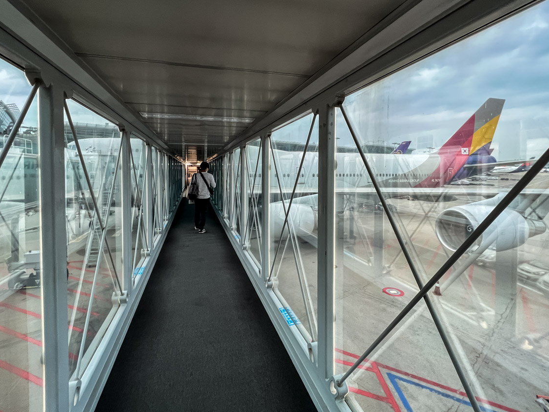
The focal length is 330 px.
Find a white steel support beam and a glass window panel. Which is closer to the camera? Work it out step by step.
White steel support beam: at (325, 239), depth ≈ 232.2 cm
Glass window panel: at (88, 232), depth ≈ 257.5 cm
Compare the depths: 232.2 < 257.5
Closer: white steel support beam
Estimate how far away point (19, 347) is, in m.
1.919
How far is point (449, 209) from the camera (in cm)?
145.0
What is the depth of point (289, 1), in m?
1.408
